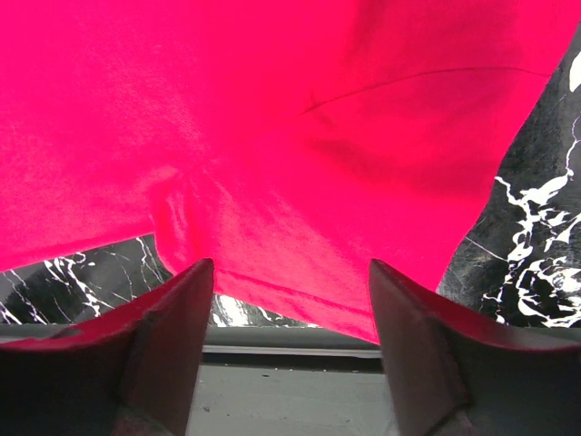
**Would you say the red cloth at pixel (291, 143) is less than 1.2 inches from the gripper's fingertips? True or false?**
false

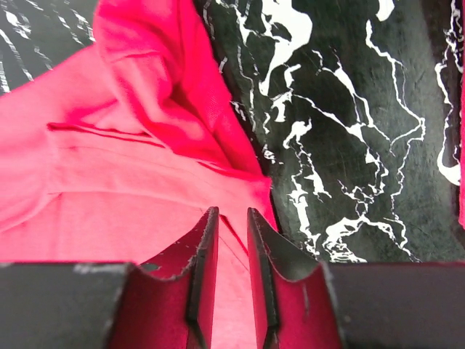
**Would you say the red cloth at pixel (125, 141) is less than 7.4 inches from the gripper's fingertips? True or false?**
true

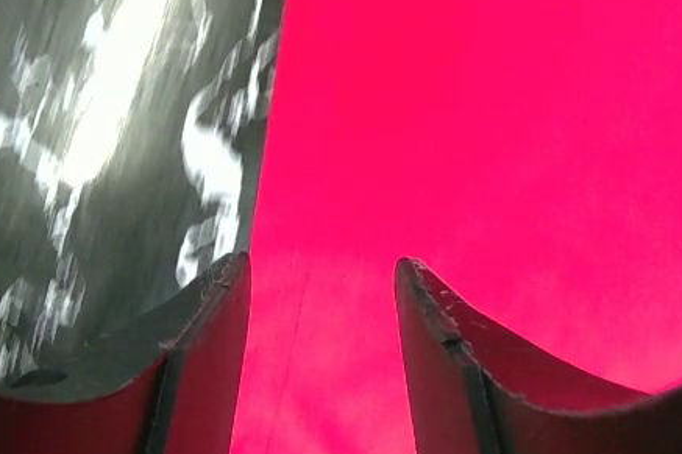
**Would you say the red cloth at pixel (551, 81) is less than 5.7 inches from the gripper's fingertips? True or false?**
true

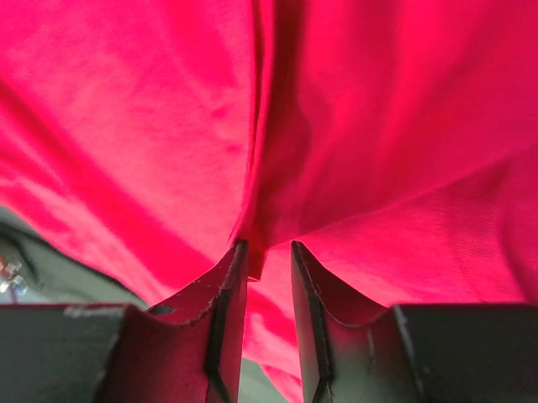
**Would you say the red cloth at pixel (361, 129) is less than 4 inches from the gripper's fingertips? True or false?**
true

